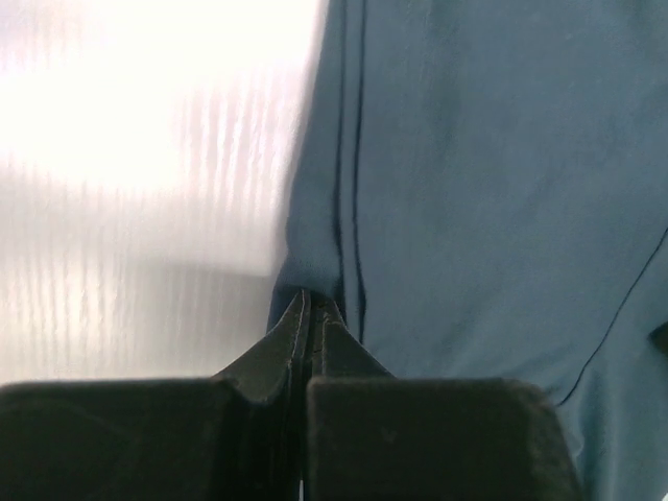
Query: How far does the spot at pixel x=621, y=344 lie from the point of view of this shot in inches? Just the number.
Result: 7.6
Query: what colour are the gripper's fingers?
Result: they're black.
Query: Where along the depth axis is the spot at pixel x=420, y=358, counting from the camera in inches? Just the number.
Result: 6.6
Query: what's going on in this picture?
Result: a dark gripper at the bottom is right up close to some blue-grey fabric with stitched seams, lying next to a pale ribbed surface.
Query: depth from camera for the point at pixel x=316, y=273
Give it in inches. Just the number.
Result: 5.8
